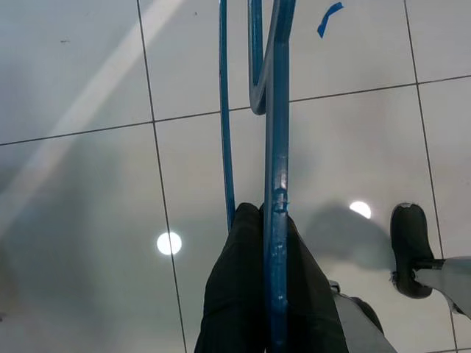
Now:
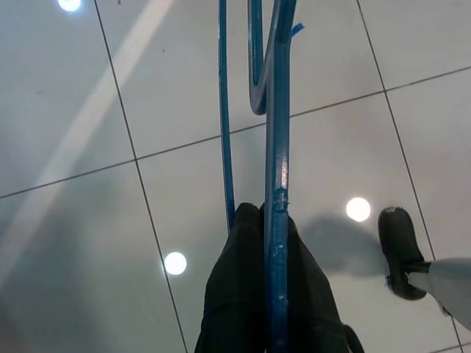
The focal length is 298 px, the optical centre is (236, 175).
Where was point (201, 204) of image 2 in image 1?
[214, 175]
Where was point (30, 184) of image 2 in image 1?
[44, 133]
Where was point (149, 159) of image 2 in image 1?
[167, 123]
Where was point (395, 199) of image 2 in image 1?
[411, 195]
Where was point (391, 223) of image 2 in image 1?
[404, 218]
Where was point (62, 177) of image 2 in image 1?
[77, 130]
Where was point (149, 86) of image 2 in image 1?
[176, 49]
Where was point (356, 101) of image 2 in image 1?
[386, 90]
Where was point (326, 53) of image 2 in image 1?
[362, 37]
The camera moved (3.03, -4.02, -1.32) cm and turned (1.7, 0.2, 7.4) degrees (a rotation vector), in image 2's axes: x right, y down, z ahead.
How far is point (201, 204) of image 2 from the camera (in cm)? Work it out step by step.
In image 1: (214, 175)
Lens distortion: small
With the camera's turn undone = (214, 175) rotated by (-1.7, -0.2, -7.4) degrees = (214, 187)
Shift in y = 187 - 204 = -17 px
Pixels from centre = 187 - 175 = 12 px
Depth = (focal length · move down - pixels from centre · move ahead) / shift = (298 · (-4.02) - 12 · (-1.32)) / (-17) = (-1197.96 - (-15.84)) / (-17) = -1182.12 / (-17) = 69.5 cm
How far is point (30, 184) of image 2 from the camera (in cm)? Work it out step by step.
In image 1: (44, 133)
Lens distortion: small
With the camera's turn undone = (44, 133) rotated by (-1.7, -0.2, -7.4) degrees = (40, 167)
Shift in y = 167 - 184 = -17 px
Pixels from centre = 167 - 175 = -8 px
Depth = (focal length · move down - pixels from centre · move ahead) / shift = (298 · (-4.02) - (-8) · (-1.32)) / (-17) = (-1197.96 - 10.56) / (-17) = -1208.52 / (-17) = 71.1 cm
